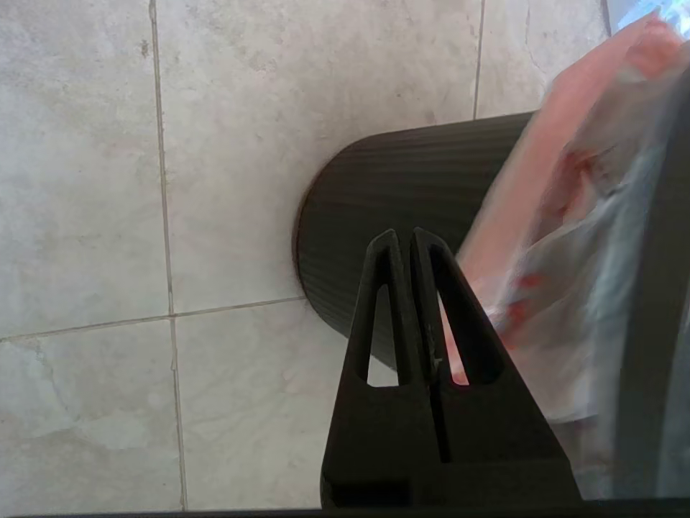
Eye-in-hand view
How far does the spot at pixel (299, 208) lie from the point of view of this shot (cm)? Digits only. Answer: 40.9
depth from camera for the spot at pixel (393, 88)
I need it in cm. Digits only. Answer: 42.9
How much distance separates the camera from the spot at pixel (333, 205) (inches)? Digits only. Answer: 14.2
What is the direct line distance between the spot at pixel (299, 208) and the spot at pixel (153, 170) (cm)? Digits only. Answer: 11.9
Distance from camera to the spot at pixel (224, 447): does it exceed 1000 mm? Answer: no
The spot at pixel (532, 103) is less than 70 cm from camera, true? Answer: yes
